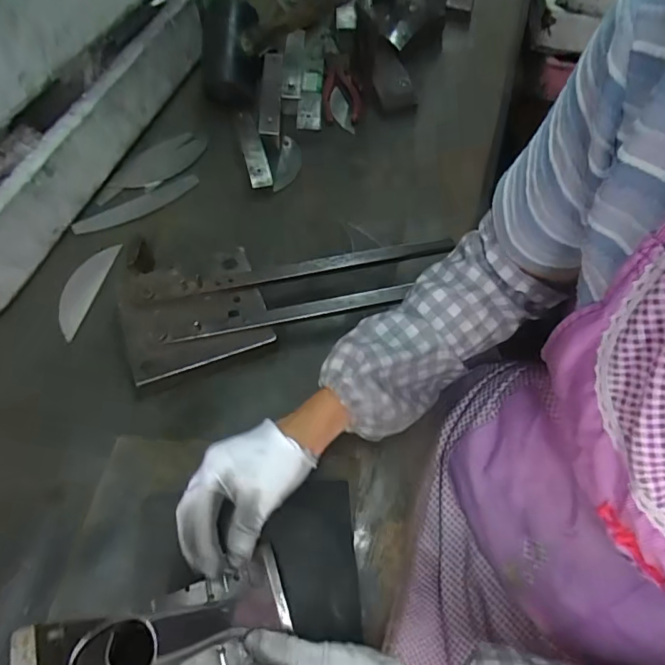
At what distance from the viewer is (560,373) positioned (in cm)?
30.7

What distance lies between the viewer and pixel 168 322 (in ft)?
1.530

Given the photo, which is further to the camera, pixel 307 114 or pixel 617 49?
pixel 307 114

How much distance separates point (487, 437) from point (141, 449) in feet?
1.051

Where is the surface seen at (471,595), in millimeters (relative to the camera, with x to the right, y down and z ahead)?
(137, 260, 472)

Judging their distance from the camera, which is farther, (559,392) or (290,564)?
(290,564)

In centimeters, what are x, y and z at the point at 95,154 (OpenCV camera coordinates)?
(-28.1, -21.1, 56.6)

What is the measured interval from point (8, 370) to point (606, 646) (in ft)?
1.882

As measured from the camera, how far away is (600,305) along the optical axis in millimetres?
267

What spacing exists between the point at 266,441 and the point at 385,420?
10.2cm

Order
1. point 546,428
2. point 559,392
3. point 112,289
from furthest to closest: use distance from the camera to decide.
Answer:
1. point 112,289
2. point 546,428
3. point 559,392

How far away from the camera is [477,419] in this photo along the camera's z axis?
1.511 feet

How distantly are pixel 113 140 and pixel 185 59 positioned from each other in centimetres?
15.4

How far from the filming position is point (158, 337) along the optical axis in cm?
45.7

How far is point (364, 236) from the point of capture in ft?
1.889

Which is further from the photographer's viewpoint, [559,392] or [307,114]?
[307,114]

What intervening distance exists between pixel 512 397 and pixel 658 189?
25.3 centimetres

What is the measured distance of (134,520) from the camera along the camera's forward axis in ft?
1.360

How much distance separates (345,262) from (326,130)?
0.787 feet

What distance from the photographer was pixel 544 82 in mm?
1118

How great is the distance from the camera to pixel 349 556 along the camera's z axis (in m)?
0.407

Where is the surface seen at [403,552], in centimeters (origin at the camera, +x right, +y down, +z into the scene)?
(6.2, 19.1, 41.7)

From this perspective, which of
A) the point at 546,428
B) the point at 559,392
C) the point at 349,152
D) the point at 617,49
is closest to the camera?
the point at 617,49
